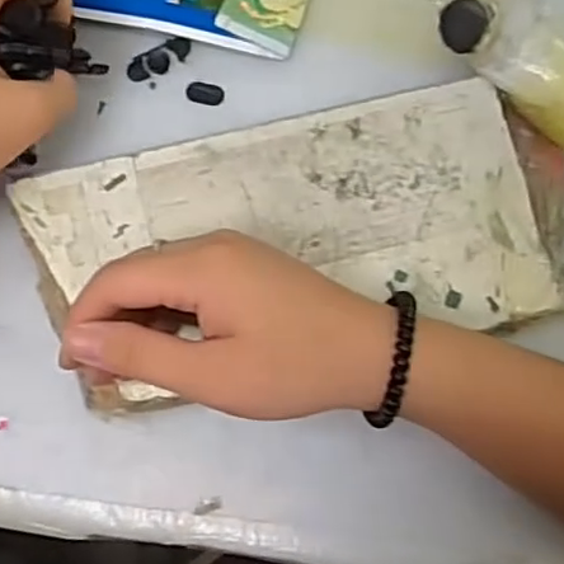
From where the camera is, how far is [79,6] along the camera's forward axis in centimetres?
36.3

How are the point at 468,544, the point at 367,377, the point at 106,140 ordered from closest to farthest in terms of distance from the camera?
the point at 367,377 → the point at 468,544 → the point at 106,140

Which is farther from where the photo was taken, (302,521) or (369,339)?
(302,521)

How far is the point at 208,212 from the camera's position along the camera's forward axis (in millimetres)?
334

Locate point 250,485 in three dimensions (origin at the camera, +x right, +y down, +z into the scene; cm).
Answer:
(-1.4, 8.9, 33.2)

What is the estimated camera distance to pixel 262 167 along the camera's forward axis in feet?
1.101

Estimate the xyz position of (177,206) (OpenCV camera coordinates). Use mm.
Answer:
(-46, -33, 334)

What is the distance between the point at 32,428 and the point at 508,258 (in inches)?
8.68

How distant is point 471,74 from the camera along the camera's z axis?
34.3 cm

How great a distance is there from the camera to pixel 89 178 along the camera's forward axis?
0.338 metres

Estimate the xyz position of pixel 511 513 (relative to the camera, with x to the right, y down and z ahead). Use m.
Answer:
(0.097, 0.098, 0.320)

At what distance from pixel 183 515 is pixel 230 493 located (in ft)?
0.074

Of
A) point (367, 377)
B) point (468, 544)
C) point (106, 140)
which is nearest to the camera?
point (367, 377)

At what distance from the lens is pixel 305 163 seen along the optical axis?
33.5cm

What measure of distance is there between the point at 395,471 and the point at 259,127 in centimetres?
16.2

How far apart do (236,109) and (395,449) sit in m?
0.172

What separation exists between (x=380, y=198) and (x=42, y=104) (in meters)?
0.145

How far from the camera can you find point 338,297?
0.901 feet

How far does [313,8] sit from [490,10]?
9.2 centimetres

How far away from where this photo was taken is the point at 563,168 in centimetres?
34.4

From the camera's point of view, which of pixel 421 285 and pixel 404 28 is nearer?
pixel 421 285

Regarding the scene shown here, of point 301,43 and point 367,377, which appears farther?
point 301,43

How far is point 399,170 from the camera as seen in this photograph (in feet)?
1.096
